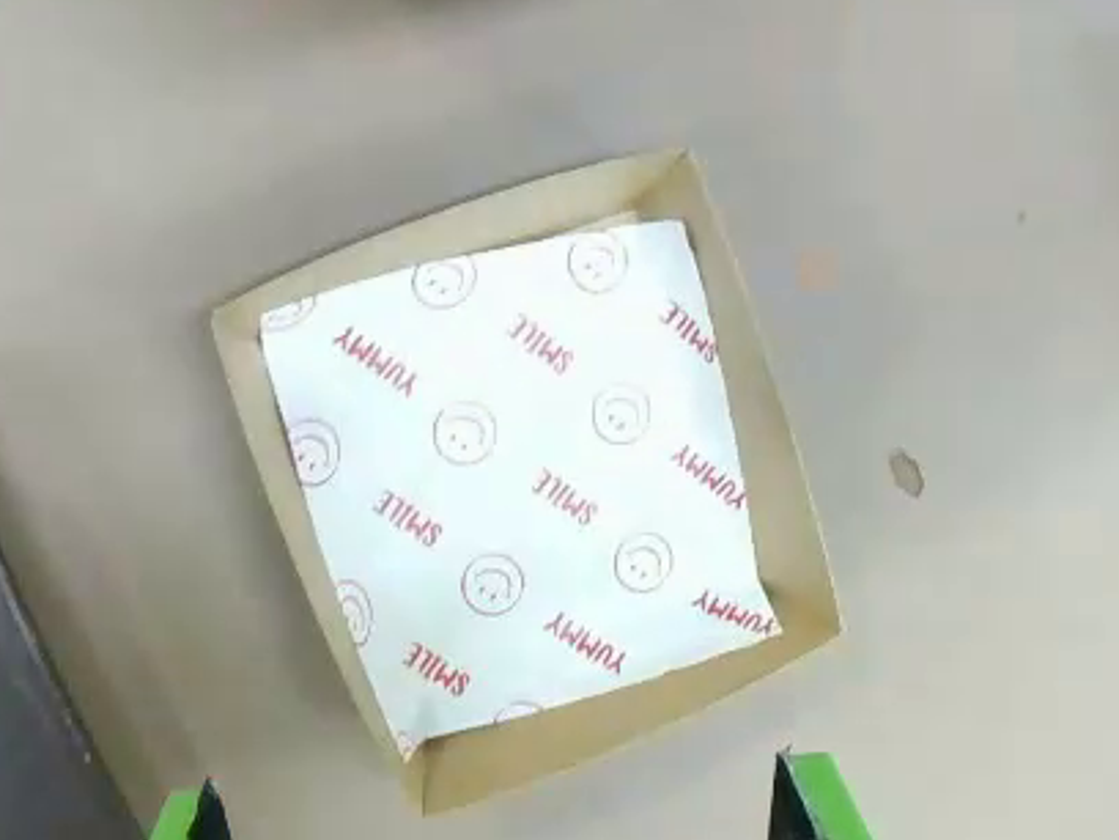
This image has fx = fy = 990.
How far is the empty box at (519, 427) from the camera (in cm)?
26.7
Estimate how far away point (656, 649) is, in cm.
28.8
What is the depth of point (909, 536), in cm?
30.3
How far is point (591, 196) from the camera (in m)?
0.260
